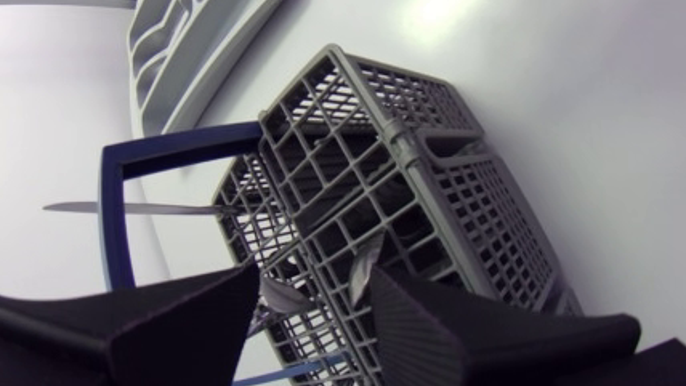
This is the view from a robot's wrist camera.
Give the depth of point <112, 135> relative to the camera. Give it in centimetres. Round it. ~74 centimetres
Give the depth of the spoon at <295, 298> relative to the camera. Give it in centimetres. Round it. ~17 centimetres
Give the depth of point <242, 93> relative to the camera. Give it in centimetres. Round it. ~40 centimetres
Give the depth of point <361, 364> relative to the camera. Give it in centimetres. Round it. ~16 centimetres
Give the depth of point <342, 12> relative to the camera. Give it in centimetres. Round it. ~29 centimetres
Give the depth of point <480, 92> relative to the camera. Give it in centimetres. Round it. ~23 centimetres
